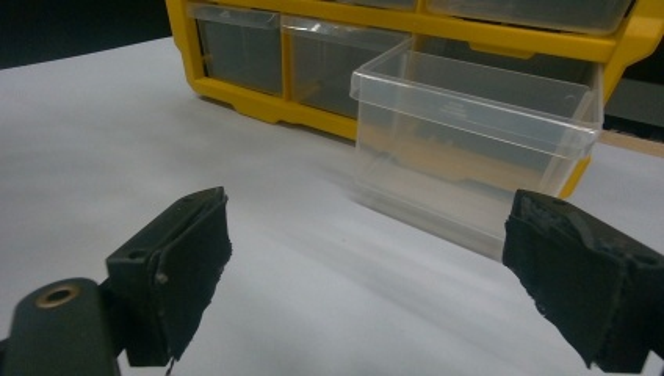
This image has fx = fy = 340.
* **depth to the point at (118, 116):** 35.7 centimetres
* **viewer distance to the point at (288, 91):** 33.8 centimetres
* **camera depth of the point at (411, 187):** 21.4 centimetres
* **farther target (the point at (30, 138), the point at (605, 245)):** the point at (30, 138)
* **closer to viewer the point at (465, 325) vs the point at (603, 148):** the point at (465, 325)
